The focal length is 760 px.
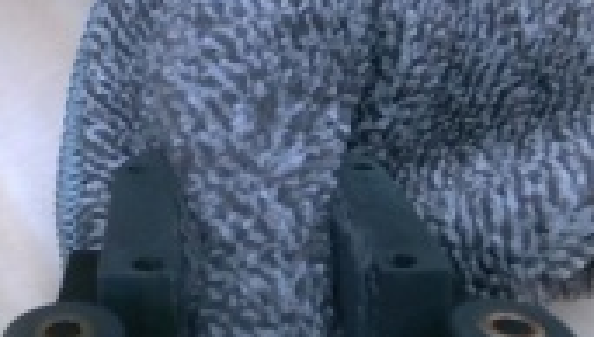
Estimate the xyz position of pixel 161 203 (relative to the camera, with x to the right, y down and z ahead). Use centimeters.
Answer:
(-1.5, 0.4, 8.3)

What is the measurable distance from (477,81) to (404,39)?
0.01 metres

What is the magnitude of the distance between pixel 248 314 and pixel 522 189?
0.04m

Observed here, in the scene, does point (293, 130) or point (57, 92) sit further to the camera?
point (57, 92)

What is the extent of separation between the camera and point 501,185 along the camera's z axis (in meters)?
0.10

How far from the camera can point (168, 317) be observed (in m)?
0.07

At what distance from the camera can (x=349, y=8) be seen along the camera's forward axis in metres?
0.10

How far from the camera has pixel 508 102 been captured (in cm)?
10.4

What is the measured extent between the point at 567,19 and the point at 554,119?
0.044ft

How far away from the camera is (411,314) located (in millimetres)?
74

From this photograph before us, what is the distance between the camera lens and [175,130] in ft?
0.30

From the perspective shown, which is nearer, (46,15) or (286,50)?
(286,50)

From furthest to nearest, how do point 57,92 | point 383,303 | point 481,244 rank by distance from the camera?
point 57,92 > point 481,244 > point 383,303

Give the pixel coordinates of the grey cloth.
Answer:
(383, 46)

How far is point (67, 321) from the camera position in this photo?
0.07 m

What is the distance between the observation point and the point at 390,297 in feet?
0.24

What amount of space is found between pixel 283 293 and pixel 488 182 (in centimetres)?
3.4

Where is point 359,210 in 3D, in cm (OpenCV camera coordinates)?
(0.6, 0.5, 8.4)
